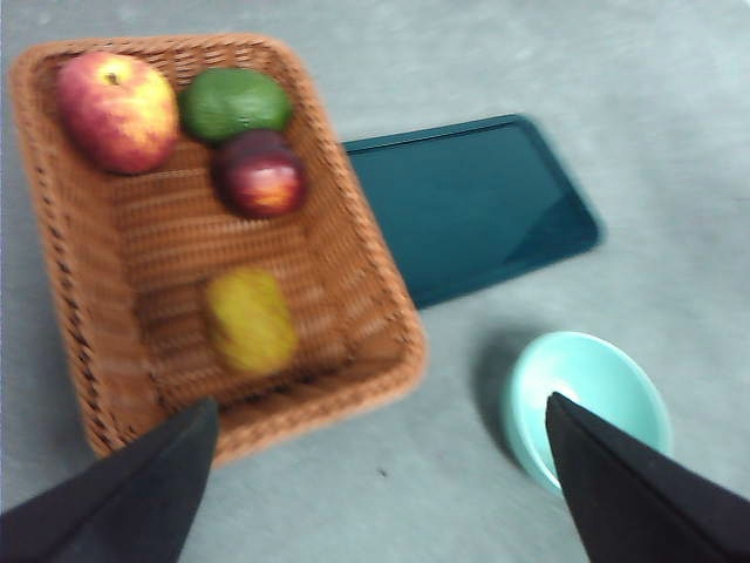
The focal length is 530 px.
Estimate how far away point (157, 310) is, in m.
0.354
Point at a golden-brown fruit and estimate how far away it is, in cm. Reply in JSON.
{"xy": [249, 320], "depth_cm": 32.0}
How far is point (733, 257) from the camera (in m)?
0.573
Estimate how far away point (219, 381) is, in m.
0.347
